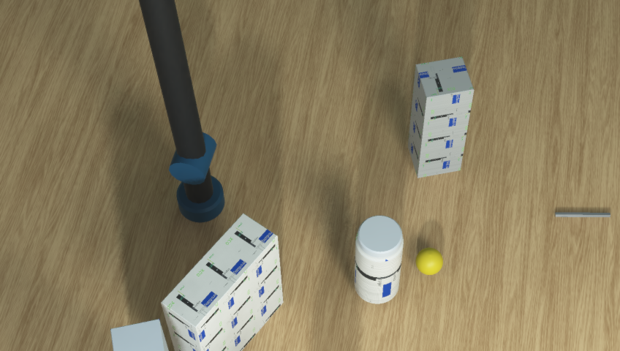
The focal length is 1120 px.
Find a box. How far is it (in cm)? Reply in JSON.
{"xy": [439, 116], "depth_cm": 159.4}
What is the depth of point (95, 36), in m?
1.891
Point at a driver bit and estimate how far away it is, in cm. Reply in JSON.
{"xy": [582, 214], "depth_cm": 167.3}
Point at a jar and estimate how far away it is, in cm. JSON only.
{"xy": [378, 259], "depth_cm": 149.5}
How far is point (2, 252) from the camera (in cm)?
166.4
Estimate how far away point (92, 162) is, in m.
1.749
